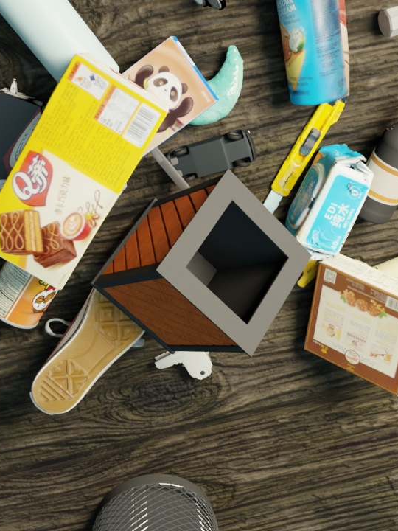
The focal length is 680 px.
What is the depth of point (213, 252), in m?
0.71
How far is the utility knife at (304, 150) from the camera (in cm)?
84.7
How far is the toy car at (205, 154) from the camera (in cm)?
82.1
